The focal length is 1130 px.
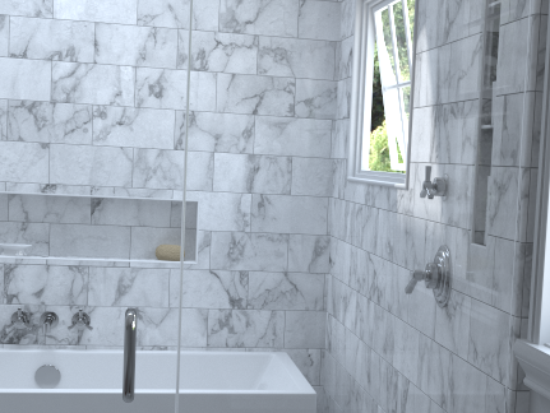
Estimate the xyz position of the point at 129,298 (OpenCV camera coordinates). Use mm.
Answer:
(-787, 509, 6298)

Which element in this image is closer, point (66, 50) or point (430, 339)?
point (430, 339)

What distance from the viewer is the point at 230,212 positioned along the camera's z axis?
6655mm

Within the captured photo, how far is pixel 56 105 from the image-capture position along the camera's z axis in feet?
21.8

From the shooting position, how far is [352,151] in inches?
265

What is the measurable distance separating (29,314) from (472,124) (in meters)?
2.53

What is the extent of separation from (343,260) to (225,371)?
0.92 metres

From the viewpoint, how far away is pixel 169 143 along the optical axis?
6.72 m

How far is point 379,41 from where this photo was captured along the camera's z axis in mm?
7034

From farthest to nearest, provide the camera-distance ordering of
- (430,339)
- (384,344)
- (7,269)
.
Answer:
(7,269), (384,344), (430,339)

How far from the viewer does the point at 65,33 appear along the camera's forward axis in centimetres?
685

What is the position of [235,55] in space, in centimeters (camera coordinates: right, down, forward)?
(-23, -92, 706)

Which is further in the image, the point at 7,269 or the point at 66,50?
the point at 66,50

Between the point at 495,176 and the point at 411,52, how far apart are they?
1.47 meters

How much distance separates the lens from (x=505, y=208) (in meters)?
5.33

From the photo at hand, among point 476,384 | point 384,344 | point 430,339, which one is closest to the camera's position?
point 476,384

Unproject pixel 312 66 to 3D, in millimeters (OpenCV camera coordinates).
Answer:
(238, -875, 7189)

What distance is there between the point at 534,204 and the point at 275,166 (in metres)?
4.51

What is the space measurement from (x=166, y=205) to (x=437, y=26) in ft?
6.10

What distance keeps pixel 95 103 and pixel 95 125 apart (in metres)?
0.14

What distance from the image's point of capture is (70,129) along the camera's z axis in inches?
260

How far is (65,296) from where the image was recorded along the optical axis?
6.22 m

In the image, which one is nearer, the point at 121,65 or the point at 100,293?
the point at 100,293
